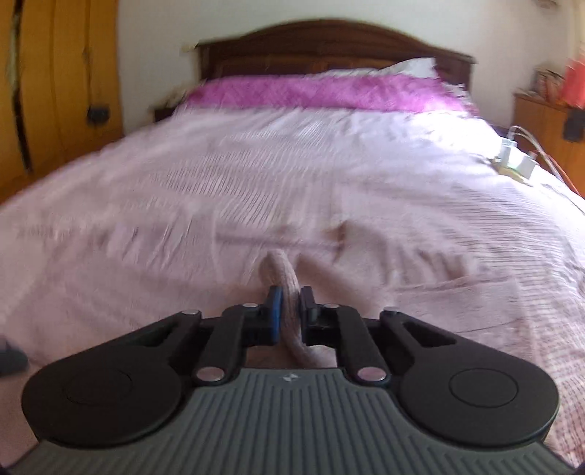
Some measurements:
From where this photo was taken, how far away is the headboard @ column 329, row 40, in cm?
Depth: 163.9 centimeters.

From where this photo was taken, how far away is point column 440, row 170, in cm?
Depth: 49.0 centimeters.

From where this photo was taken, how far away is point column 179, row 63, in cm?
Depth: 188.0 centimeters.

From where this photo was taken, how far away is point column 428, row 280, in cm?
Depth: 21.8 centimeters.

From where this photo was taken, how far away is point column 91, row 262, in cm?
Depth: 24.0 centimeters.

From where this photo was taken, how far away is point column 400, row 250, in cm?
Depth: 25.5 centimeters.

